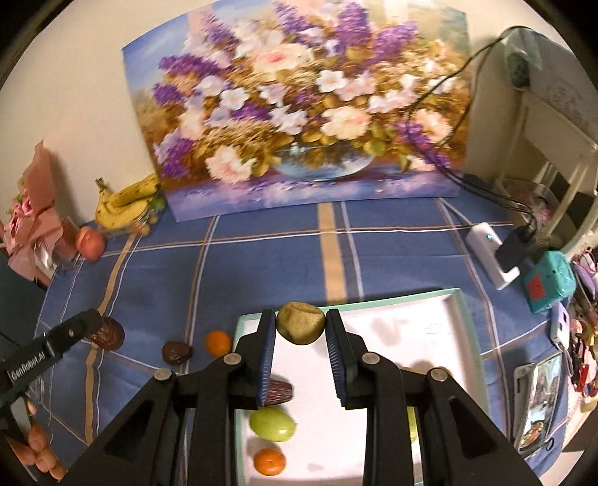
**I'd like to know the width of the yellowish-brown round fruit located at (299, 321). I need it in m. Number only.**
0.025

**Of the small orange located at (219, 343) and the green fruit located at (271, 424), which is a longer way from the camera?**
small orange

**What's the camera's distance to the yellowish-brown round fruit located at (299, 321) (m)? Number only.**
0.110

